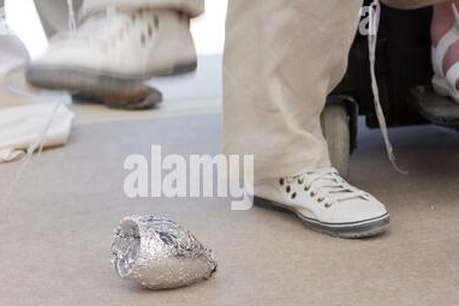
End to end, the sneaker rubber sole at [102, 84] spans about 0.9 feet.
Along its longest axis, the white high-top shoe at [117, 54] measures 0.9 feet.
